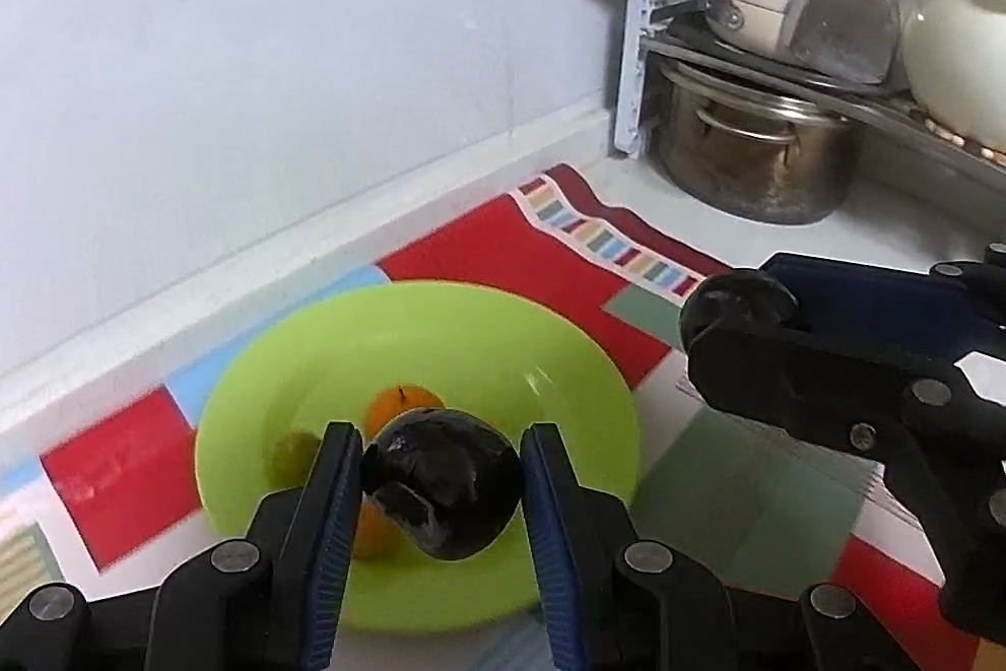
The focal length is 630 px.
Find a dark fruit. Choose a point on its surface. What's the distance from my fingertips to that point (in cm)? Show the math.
Where the fingertips would meet: pixel (440, 444), depth ≈ 13.1 cm
Dark fruit: pixel (439, 470), depth ≈ 10.8 cm
Ahead = object depth - fingertip depth = 10.8 - 13.1 = -2.3 cm
Right of the fingertips ≈ 0.0 cm
Down from the fingertips ≈ -0.1 cm
Straight-line distance = √(ahead² + right² + down²) = √((-2.3)² + 0.0² + (-0.1)²) = 2.3 cm
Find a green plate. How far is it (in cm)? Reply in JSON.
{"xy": [500, 360], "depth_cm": 33.9}
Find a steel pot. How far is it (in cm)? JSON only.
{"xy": [772, 158], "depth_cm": 42.9}
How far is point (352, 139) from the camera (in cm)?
36.9
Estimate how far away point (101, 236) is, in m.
0.278
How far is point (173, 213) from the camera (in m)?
0.304
